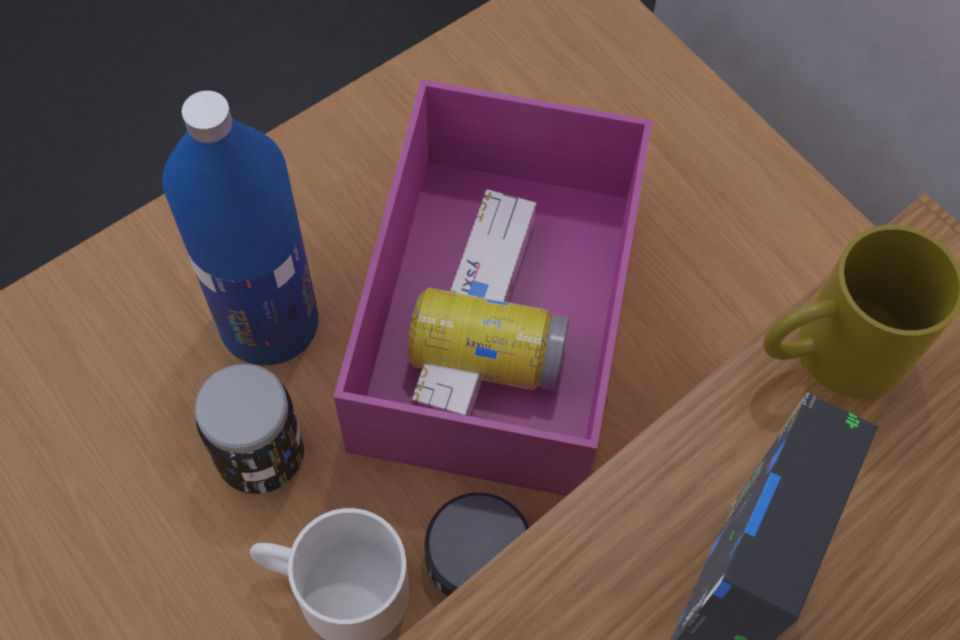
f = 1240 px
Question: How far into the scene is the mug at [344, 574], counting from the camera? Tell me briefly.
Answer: Depth: 38.7 inches.

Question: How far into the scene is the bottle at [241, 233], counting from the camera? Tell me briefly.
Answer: Depth: 34.2 inches.

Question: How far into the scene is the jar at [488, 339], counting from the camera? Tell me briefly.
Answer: Depth: 39.6 inches.

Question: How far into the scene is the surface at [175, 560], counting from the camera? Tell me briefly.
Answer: Depth: 39.0 inches.

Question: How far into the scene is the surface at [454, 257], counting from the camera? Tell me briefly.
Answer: Depth: 43.9 inches.

